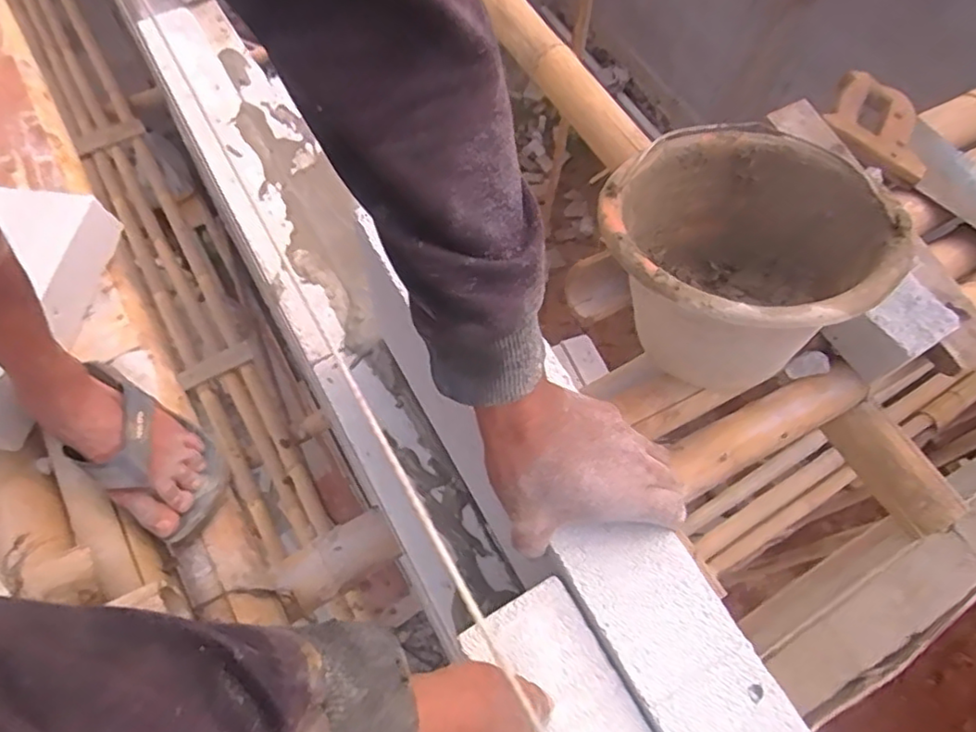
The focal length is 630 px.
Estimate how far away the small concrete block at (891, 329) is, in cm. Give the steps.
Opposite edges: (846, 362), (939, 300)
Real size: about 11.3 cm
Size in pixels = sqrt((939 - 846)^2 + (362 - 300)^2) = 112 px
Depth = focal length * real size / size in pixels = 630 * 11.3 / 112 = 63.6 cm
